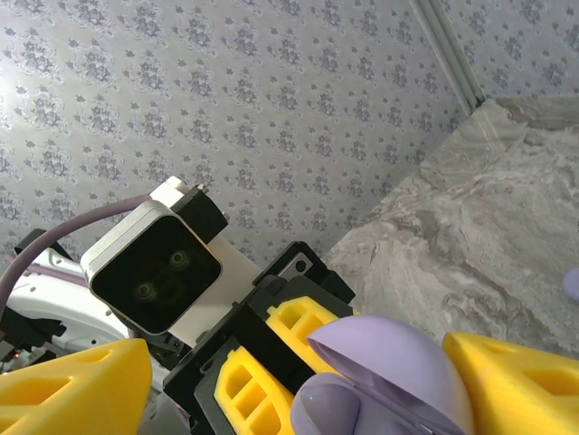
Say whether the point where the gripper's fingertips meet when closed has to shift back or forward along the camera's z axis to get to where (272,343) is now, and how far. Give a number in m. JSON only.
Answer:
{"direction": "forward", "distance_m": 0.068}

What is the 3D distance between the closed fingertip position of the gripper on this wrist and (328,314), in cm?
4.0

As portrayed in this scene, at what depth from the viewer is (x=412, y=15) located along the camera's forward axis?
754mm

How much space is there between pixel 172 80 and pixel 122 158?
0.172m

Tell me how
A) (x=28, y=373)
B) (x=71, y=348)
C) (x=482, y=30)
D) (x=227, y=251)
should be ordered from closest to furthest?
(x=28, y=373) → (x=227, y=251) → (x=71, y=348) → (x=482, y=30)

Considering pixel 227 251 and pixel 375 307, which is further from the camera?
pixel 375 307

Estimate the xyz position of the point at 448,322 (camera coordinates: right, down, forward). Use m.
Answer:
(0.215, 0.142, 0.479)

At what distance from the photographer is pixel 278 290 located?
0.156 m

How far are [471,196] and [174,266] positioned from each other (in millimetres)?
598

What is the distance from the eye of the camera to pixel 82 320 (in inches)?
13.57

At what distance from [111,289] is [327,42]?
0.713m

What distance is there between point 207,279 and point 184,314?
1.8 cm

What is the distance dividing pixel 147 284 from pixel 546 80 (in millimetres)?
810

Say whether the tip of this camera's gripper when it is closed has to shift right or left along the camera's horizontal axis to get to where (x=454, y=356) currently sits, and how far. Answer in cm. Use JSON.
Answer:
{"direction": "right", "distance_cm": 3.9}

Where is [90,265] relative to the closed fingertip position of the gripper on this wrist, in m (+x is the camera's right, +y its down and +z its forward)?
(-0.076, -0.018, 0.039)

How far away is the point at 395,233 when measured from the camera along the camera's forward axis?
0.675 meters

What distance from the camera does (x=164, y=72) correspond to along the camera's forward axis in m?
0.639

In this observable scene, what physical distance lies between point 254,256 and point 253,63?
0.404 metres

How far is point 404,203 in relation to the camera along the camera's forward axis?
0.722m

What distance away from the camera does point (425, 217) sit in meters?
0.652

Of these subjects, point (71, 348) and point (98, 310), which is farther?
point (71, 348)

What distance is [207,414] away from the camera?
0.410 ft

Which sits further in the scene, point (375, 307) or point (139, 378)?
point (375, 307)

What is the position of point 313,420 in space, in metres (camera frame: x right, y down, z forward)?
(0.006, 0.049, 0.086)

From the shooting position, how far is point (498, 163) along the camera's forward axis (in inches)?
24.71

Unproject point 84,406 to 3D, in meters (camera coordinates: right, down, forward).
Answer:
(-0.039, 0.036, 0.066)

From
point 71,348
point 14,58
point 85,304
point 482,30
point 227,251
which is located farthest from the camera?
point 482,30
